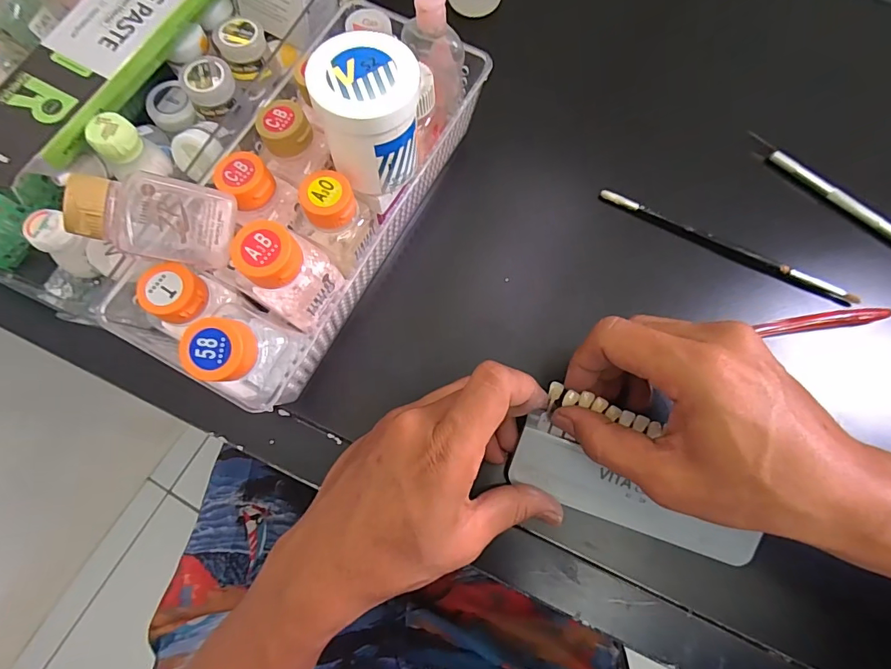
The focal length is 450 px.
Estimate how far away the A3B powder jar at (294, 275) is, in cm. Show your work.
Edges: (234, 236), (330, 303)
Actual size across the view: about 6.3 cm
Size in the image = sqrt((330 - 234)^2 + (303 - 236)^2) = 117 px
Depth = focal length * actual size / size in the image = 450 * 6.3 / 117 = 24.2 cm
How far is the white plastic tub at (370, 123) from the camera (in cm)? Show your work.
Edges: (363, 31), (363, 194)
Actual size across the view: about 9.0 cm
Size in the image = 194 - 31 = 163 px
Depth = focal length * actual size / size in the image = 450 * 9.0 / 163 = 24.8 cm
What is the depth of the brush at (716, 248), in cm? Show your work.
Edges: (599, 194), (857, 304)
Actual size across the view: about 20.3 cm
Size in the image = sqrt((857 - 599)^2 + (304 - 194)^2) = 280 px
Depth = focal length * actual size / size in the image = 450 * 20.3 / 280 = 32.6 cm
